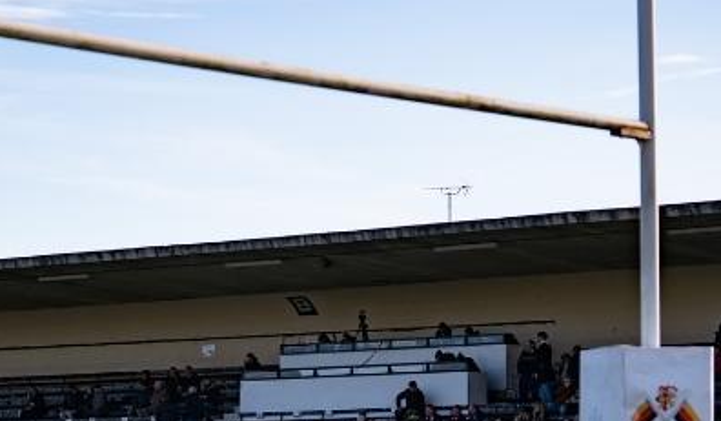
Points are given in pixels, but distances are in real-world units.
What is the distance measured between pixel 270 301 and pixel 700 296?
36.1ft

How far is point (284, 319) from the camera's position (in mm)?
55935

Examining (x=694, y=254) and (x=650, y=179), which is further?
(x=694, y=254)

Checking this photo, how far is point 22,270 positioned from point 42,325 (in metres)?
7.02

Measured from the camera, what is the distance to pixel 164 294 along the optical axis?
5716 centimetres

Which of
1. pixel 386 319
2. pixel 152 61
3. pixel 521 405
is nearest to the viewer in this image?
pixel 152 61

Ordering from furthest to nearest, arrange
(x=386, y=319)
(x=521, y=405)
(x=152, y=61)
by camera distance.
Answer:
1. (x=386, y=319)
2. (x=521, y=405)
3. (x=152, y=61)

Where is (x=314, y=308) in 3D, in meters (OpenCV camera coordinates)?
(-1.10, 2.34, 55.54)

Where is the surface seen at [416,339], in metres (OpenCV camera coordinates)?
(1.20, 2.80, 50.68)

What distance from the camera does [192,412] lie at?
50871 mm

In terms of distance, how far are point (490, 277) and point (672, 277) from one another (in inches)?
173

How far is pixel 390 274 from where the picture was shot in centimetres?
5307

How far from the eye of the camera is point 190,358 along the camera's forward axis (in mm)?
57500

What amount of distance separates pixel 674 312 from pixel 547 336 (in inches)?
111

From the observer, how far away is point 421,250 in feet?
161

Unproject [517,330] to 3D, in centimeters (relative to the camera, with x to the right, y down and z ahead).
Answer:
(351, 269, 5237)

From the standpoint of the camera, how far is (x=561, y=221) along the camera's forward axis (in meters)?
45.0

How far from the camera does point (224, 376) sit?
54700 mm

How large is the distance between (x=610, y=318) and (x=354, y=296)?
6.75 meters

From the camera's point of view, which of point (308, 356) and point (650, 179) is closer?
point (650, 179)

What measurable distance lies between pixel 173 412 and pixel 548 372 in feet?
30.9

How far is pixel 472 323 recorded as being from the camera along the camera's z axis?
5342cm

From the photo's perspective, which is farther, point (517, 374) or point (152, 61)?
point (517, 374)
